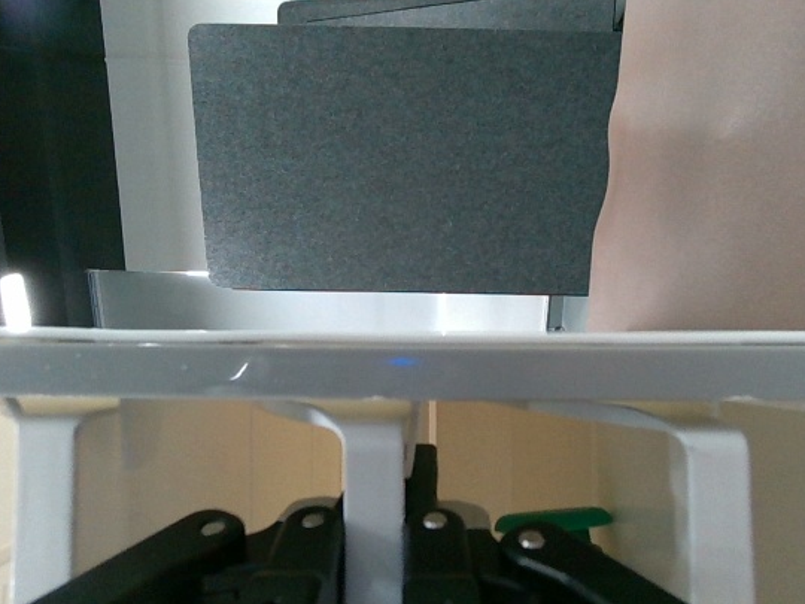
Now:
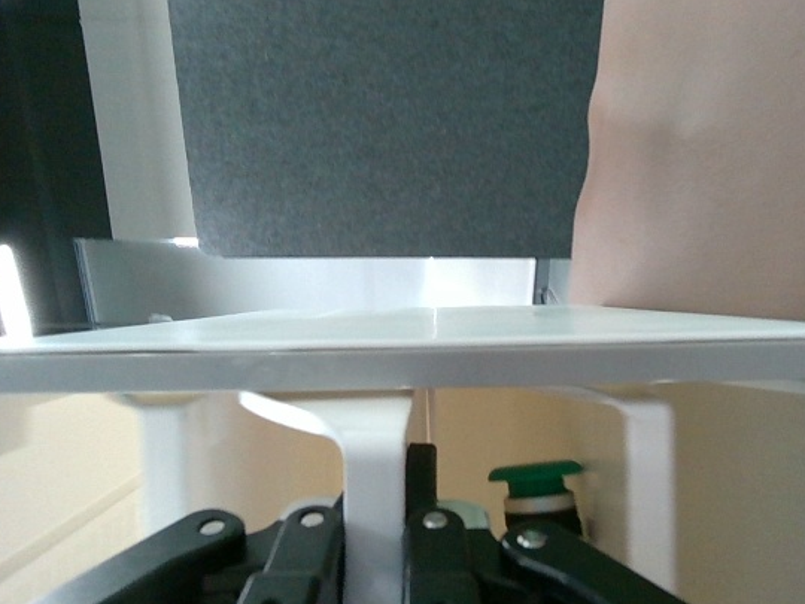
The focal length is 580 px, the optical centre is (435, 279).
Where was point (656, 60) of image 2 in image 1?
[685, 59]
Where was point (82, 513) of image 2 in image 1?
out of view
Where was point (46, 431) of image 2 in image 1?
out of view
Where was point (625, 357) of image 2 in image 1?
[683, 363]
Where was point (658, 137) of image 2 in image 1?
[688, 143]
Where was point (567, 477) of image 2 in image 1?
[593, 529]
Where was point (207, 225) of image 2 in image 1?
[218, 256]
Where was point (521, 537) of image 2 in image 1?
on the gripper
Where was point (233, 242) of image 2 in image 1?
[243, 273]
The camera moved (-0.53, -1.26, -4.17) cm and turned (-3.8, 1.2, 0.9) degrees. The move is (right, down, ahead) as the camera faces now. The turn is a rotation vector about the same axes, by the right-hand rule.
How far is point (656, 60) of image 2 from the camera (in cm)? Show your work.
Same point in image 1: (685, 59)
Lens distortion: small
With the camera's turn undone = (685, 59) rotated by (3.8, -1.2, -0.9) degrees = (674, 12)
Parallax in y = 12 - 60 = -48 px
Pixels from centre = 12 - 279 = -267 px
Depth = (focal length · move down - pixels from centre · move ahead) / parallax = (580 · (-1.26) - (-267) · (-4.17)) / (-48) = (-730.8 - 1113.39) / (-48) = -1844.19 / (-48) = 38.4 cm
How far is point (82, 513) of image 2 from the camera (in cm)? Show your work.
Same point in image 1: out of view, so can't triangulate
Estimated depth ≈ 21.4 cm
